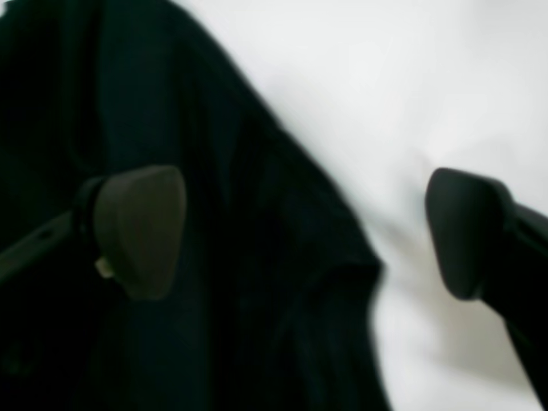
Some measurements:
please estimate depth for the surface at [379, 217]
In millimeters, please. It's 115 millimeters away.
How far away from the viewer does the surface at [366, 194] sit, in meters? Somewhere near 0.119 meters.
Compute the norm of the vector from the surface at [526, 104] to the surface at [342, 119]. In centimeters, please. Estimated: 6.3 centimeters.
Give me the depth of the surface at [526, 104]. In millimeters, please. I'd estimate 96 millimeters.
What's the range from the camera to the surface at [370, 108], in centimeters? Somewhere near 12.1 centimeters.
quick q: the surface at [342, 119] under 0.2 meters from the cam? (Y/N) Y.
